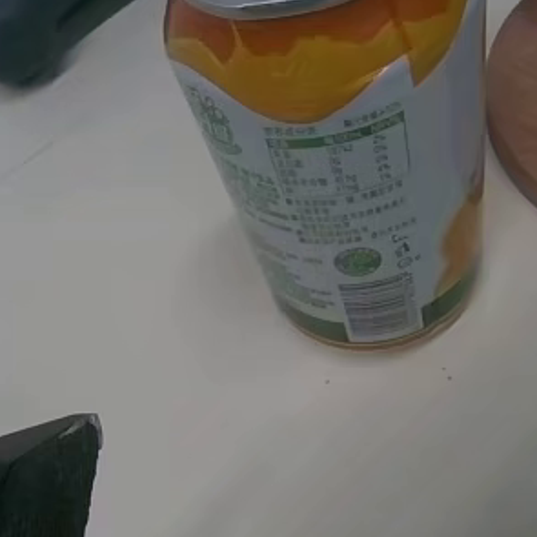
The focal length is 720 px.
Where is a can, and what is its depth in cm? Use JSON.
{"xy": [324, 50], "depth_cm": 12.6}
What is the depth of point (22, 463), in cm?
7.8
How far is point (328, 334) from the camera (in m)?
0.203
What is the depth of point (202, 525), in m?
0.200
